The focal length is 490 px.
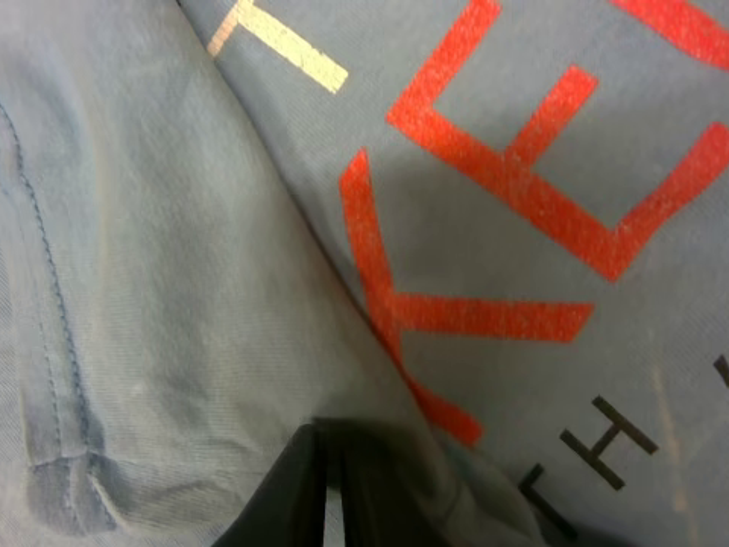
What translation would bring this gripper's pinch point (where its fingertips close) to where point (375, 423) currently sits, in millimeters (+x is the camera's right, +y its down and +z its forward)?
(9, -5, 3)

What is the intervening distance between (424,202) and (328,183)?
0.066 feet

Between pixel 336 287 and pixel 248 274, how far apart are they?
0.019 metres

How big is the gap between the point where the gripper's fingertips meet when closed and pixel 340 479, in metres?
0.006

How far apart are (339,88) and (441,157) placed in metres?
0.026

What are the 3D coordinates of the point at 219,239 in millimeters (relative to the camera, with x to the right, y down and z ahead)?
(-31, -7, 103)

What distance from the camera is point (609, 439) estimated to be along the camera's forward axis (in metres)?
0.095

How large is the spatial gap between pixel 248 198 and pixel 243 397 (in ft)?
0.138

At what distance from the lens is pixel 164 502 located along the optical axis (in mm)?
108

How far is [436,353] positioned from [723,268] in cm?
5.3

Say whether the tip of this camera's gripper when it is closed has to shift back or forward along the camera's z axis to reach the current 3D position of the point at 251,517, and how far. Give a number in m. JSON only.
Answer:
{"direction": "back", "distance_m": 0.035}

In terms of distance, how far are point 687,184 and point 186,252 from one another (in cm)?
9.7

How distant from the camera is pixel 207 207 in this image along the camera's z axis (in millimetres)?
103

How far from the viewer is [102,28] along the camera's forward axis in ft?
0.347

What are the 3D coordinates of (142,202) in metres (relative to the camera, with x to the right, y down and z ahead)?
(-0.049, -0.015, 0.104)

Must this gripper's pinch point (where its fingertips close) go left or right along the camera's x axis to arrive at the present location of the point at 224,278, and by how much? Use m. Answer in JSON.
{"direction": "left", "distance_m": 0.023}

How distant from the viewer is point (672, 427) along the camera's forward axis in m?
0.093

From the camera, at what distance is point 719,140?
0.091 m

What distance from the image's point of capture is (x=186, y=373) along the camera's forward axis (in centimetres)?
10.5

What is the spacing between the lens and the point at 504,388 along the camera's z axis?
98 millimetres

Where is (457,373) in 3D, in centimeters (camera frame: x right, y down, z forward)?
(1.8, 2.0, 9.9)

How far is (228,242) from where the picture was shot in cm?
10.3
